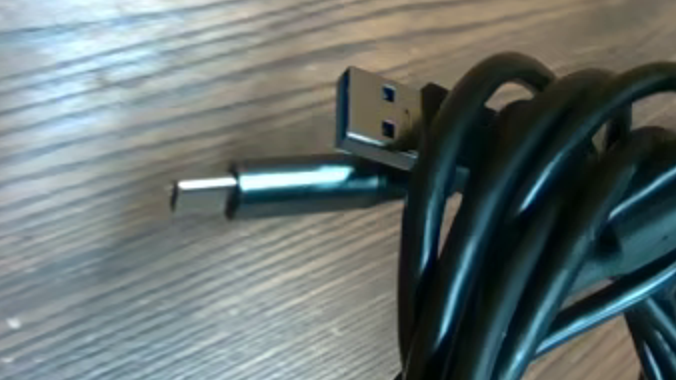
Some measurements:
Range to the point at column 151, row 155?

Approximately 20.0 cm.

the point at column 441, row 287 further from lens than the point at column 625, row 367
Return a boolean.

False

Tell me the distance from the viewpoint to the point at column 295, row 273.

Approximately 22.5 cm.

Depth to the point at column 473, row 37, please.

Approximately 24.7 cm.

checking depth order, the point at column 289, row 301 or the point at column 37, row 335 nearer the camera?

The point at column 37, row 335.

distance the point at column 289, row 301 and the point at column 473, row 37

Approximately 12.0 cm.

